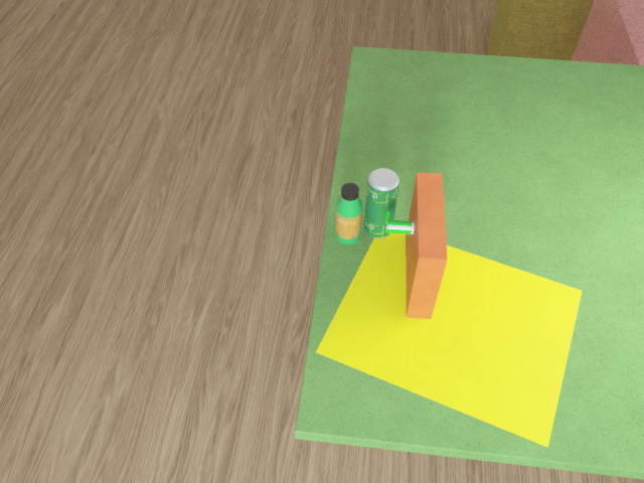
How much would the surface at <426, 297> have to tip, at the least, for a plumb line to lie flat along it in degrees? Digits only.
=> 0
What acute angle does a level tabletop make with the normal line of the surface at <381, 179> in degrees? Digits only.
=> 90
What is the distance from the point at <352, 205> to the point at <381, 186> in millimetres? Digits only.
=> 60
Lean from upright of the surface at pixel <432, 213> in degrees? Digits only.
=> 90
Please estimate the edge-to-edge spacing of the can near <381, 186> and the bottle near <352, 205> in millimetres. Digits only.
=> 10
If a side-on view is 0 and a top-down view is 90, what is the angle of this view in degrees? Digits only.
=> 52
